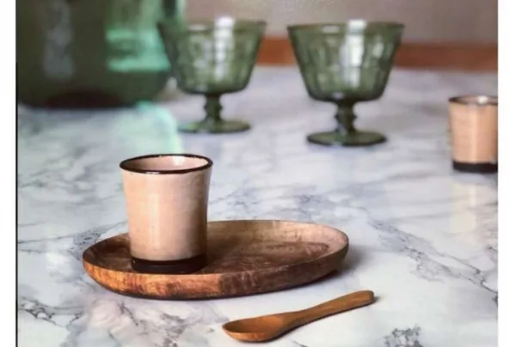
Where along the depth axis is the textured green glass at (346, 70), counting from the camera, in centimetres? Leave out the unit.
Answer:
140.9
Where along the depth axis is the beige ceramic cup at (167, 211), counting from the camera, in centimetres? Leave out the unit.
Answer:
87.2
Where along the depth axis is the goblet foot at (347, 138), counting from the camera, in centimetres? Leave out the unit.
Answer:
140.6
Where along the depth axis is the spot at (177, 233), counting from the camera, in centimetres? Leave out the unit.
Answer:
87.6
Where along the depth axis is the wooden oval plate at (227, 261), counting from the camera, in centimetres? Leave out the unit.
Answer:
90.0
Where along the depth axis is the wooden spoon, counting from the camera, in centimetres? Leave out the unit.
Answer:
81.7
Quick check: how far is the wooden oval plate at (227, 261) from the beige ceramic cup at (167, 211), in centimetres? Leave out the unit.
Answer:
6.0
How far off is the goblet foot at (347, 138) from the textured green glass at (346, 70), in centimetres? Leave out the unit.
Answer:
7.4
